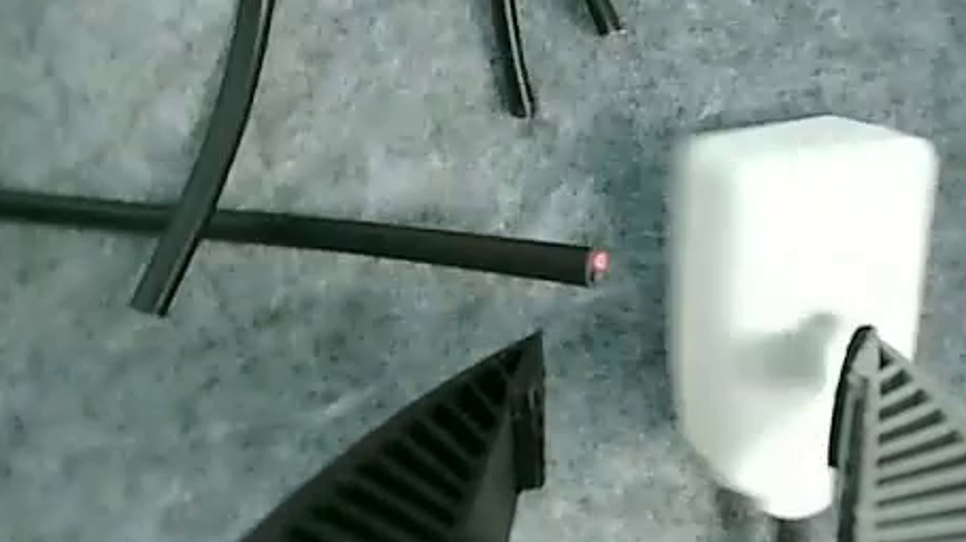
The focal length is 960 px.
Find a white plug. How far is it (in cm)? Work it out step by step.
Position in the image: (798, 219)
Edge pixels: (778, 515), (808, 120)
Apparent size = sqrt((808 - 778)^2 + (515 - 120)^2) = 396 px
True size: about 6.1 cm
Distance = focal length * true size / apparent size = 960 * 6.1 / 396 = 14.8 cm
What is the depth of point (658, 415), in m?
0.157
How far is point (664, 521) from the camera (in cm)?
16.0
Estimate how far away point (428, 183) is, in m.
0.155
